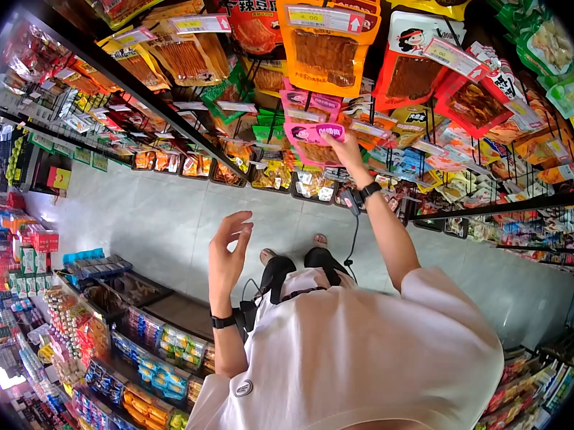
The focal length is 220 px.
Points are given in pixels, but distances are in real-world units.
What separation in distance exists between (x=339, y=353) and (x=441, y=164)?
2.349ft

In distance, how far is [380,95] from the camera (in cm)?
43.3

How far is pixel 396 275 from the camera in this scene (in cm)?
44.1

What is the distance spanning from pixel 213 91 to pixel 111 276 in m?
1.92

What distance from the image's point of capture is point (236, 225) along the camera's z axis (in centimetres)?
44.4

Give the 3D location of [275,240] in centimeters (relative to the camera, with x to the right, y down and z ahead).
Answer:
(-9.1, 19.3, 168.4)

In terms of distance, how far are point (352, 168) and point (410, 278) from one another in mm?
293

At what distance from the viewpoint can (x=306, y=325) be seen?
0.34 meters

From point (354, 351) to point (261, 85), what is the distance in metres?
0.84

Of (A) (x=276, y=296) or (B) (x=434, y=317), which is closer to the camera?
(B) (x=434, y=317)

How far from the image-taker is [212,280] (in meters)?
0.38

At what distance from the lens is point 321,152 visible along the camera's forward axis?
2.168 ft

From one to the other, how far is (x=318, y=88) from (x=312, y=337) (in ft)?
1.66

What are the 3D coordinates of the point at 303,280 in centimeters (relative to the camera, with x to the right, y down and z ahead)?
(4.2, 16.7, 55.2)

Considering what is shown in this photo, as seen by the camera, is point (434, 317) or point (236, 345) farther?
point (236, 345)

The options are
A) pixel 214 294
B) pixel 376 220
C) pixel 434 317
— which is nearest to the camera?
pixel 434 317

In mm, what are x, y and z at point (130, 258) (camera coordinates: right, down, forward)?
(-1627, 457, 1861)

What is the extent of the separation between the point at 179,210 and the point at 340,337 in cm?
185.6

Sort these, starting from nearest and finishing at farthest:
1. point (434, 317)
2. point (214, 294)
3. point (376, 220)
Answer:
point (434, 317), point (214, 294), point (376, 220)

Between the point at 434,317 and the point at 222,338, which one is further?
the point at 222,338

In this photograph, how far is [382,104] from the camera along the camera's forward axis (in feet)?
1.50

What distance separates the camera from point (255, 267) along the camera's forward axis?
1.71m

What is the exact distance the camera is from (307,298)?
44.0 centimetres
